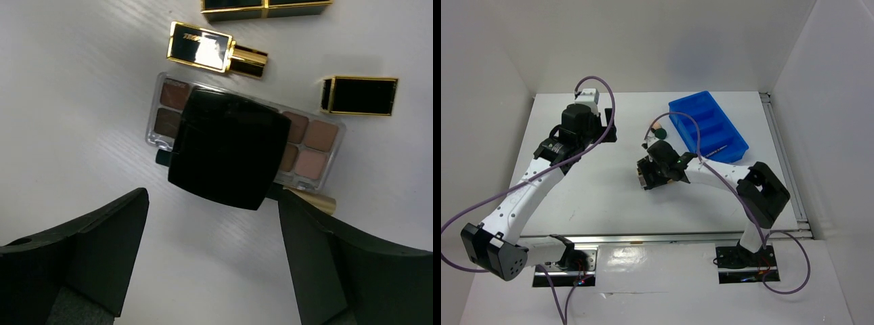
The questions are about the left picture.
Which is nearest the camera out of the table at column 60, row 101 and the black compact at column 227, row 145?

The black compact sits closer.

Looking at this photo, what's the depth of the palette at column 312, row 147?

It's 18.5 cm away.

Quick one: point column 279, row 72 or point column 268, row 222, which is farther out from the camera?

Point column 268, row 222 is the more distant one.

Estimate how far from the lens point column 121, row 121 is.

Roughly 19.6 cm.

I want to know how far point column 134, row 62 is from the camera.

Maybe 18.5 cm.

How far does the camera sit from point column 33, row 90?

The depth is 19.7 cm.

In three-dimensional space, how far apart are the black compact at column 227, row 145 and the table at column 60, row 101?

Best guess: 13.3 cm.

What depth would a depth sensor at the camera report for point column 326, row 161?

Point column 326, row 161 sits about 18.8 cm away.

